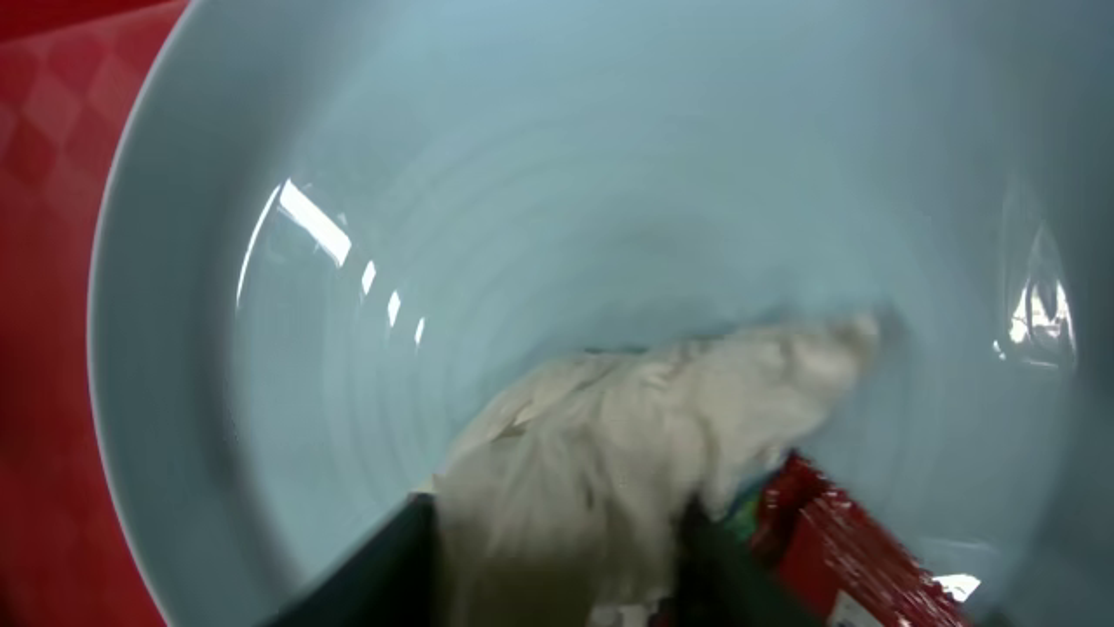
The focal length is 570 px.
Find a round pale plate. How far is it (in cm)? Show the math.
Location: (446, 190)
Opposite edges: (90, 314), (1067, 306)
Size in the image = sqrt((1067 - 90)^2 + (314 - 306)^2) = 977 px
True size ≈ 16.4 cm
Depth = focal length * true size / size in the image = 570 * 16.4 / 977 = 9.6 cm
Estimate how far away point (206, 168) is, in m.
0.101
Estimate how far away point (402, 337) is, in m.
0.110
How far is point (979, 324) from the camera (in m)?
0.089
